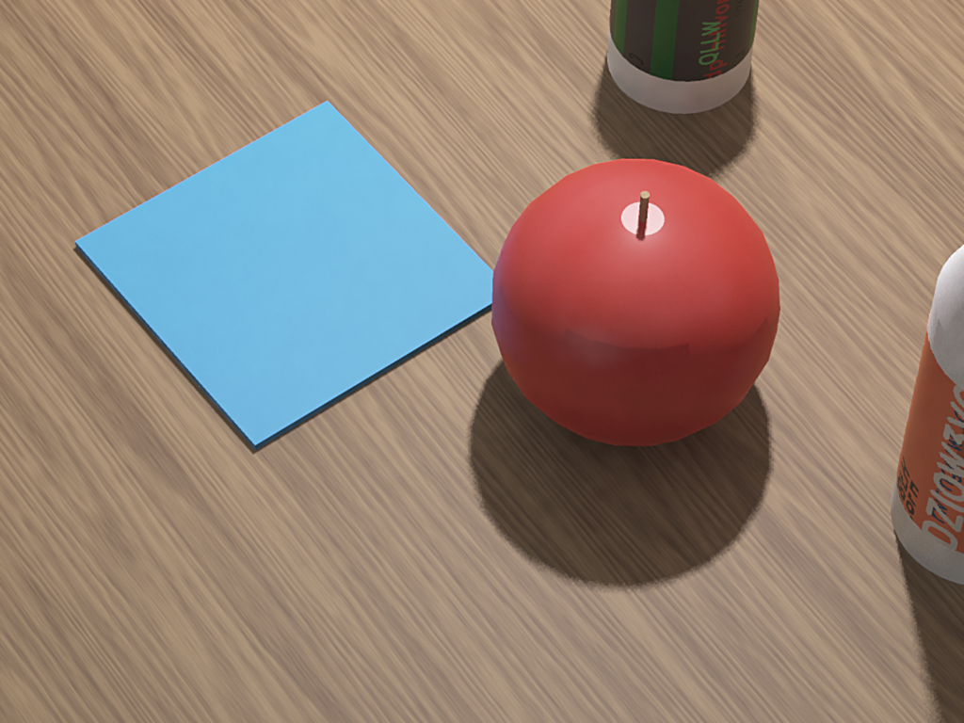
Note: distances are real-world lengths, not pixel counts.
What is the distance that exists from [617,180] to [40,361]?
18.0cm

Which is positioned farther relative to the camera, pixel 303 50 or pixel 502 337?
pixel 303 50

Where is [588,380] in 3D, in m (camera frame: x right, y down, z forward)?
(0.029, 0.005, 0.887)

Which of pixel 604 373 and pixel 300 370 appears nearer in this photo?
pixel 604 373

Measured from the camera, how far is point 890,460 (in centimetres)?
93.3

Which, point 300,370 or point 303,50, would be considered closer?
point 300,370

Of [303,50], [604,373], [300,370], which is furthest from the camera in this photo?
[303,50]

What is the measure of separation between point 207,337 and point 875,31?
0.240 m

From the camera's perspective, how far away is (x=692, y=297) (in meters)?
0.881

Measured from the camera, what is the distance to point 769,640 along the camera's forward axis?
896 millimetres

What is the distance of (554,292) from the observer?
886mm

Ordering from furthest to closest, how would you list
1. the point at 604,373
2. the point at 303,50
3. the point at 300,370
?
the point at 303,50, the point at 300,370, the point at 604,373

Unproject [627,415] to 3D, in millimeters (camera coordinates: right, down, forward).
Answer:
(40, 15, 893)

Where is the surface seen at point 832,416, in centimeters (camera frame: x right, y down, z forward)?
(10.1, 1.6, 94.2)

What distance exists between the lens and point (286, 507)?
3.016ft

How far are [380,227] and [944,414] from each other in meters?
0.200

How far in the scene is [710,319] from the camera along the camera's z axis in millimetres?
883

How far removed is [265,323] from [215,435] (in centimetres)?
4.1

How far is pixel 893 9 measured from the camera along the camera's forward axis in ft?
3.403

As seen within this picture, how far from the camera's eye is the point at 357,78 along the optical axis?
1016mm

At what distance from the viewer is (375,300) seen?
96.0cm

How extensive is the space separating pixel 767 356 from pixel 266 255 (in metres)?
0.159

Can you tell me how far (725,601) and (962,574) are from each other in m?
0.066
